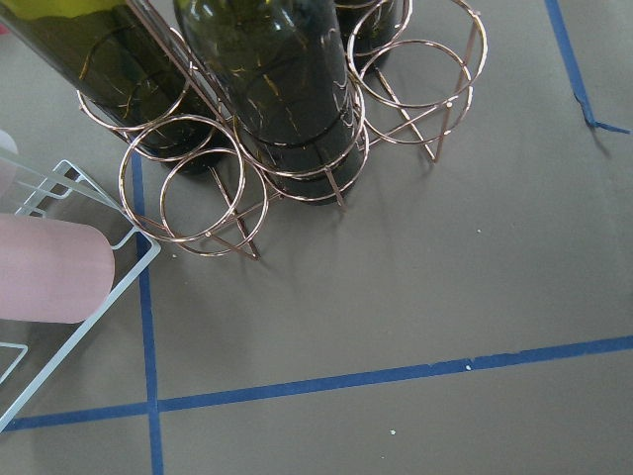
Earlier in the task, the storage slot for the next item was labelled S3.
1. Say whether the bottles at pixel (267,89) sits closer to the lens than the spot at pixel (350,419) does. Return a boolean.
True
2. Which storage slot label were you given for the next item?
The slot label was S3.
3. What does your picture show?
It shows green bottles in a wire holder beside a white rack with a pink object in it, on a grey surface with blue tape lines.
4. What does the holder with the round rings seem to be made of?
It seems to be made of copper-coloured metal wire.
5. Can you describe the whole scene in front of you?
I see a grey surface marked with lines of blue tape. Dark green bottles stand in a copper-coloured wire holder near the top, with some of its rings empty. At the left, a pale pink, rounded object rests in a white wire rack.
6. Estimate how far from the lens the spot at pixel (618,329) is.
Approximately 35.1 centimetres.
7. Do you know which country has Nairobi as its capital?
Kenya
